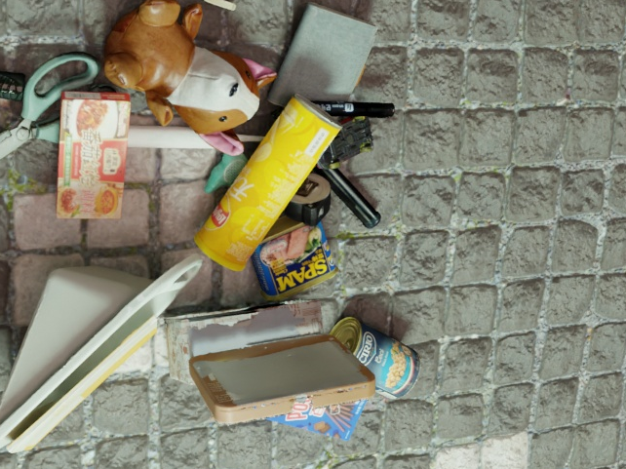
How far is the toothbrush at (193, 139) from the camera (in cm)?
107.0
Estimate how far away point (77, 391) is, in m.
1.023
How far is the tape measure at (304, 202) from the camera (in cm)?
110.7
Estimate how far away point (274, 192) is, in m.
1.016
